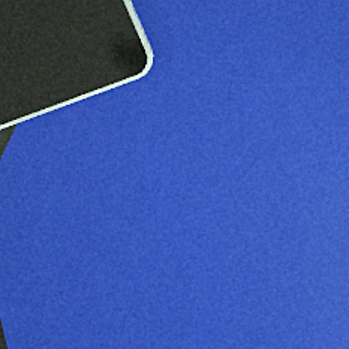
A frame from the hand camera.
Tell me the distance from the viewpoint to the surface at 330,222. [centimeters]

24.9 centimeters

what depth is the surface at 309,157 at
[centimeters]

23.4 centimeters

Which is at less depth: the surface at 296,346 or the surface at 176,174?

the surface at 176,174

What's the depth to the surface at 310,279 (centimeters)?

26.6 centimeters

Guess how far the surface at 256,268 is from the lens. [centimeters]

26.5 centimeters

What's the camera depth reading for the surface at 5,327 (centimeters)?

29.2 centimeters

